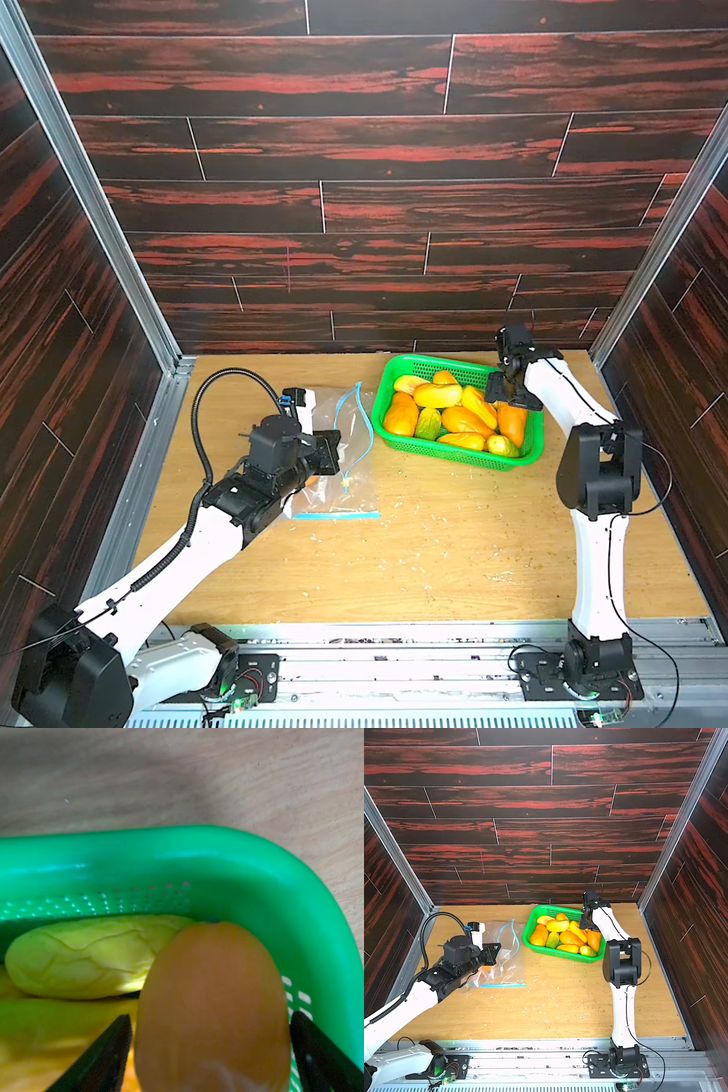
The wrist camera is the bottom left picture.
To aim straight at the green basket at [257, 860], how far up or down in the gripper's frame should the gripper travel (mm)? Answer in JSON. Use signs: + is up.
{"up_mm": 67}

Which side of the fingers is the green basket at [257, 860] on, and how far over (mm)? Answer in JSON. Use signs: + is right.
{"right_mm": 21}

